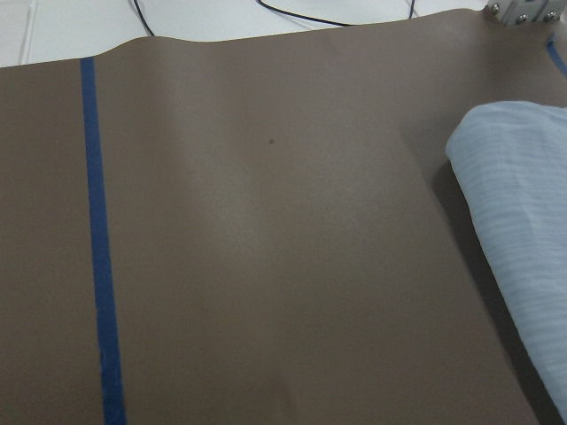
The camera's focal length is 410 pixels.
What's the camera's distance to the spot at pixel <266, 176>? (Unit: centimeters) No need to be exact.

28cm

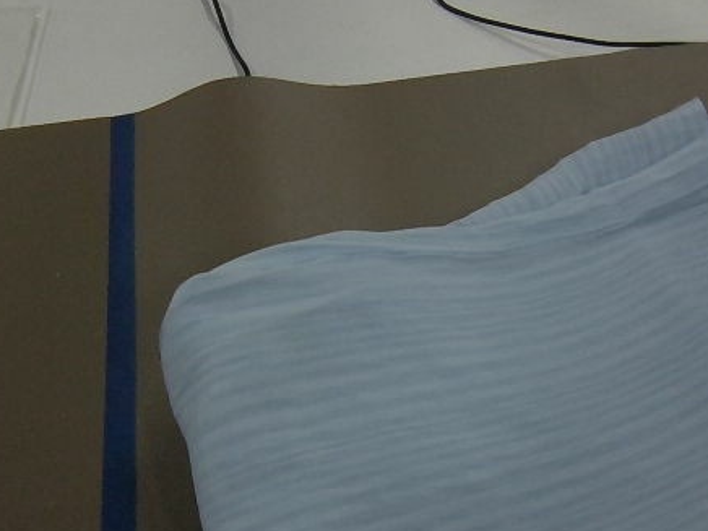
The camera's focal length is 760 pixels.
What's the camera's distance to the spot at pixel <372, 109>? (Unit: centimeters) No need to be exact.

33cm

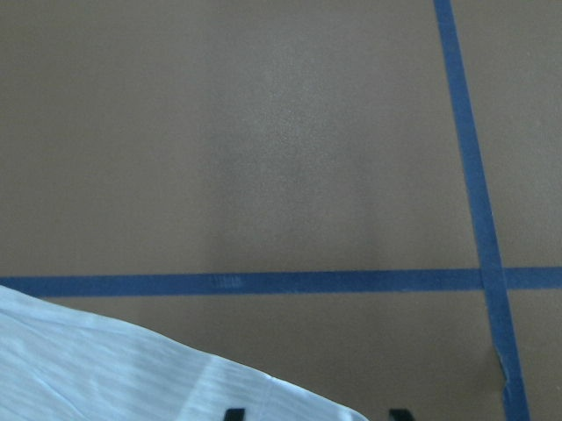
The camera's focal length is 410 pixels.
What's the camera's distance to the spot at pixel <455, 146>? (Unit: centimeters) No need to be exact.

21cm

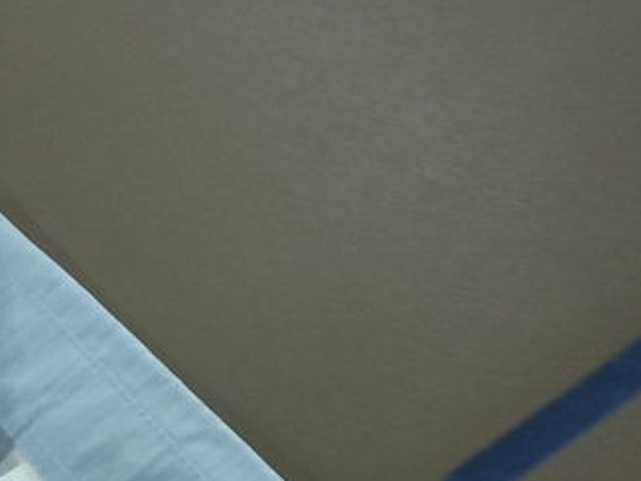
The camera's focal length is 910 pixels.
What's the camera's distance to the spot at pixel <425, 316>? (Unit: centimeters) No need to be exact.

22cm

